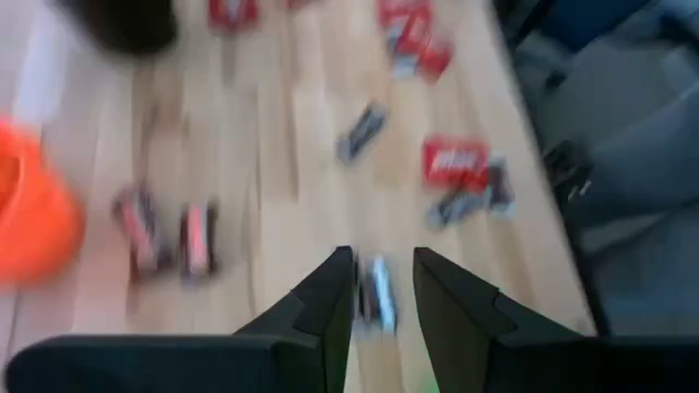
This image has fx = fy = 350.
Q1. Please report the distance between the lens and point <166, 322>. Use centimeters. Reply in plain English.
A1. I'd estimate 33.8 centimetres.

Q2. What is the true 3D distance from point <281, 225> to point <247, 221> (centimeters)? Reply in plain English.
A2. Somewhere around 3.7 centimetres.

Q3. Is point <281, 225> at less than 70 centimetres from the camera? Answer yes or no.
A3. Yes.

